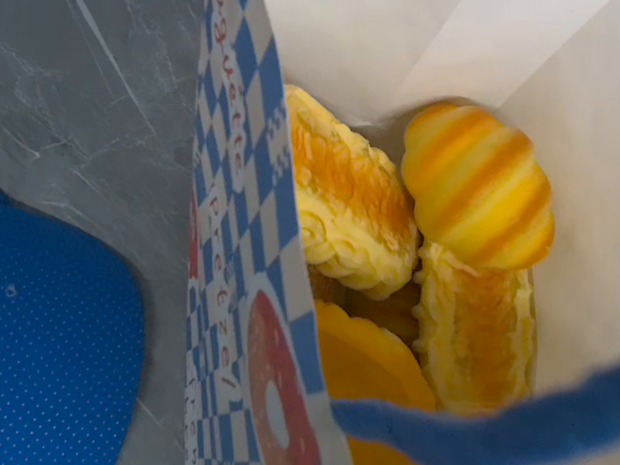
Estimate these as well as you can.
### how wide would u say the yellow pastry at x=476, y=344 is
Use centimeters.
6.2 cm

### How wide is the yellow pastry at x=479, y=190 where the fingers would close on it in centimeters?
7.4 cm

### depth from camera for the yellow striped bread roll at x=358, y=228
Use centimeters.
30.1 cm

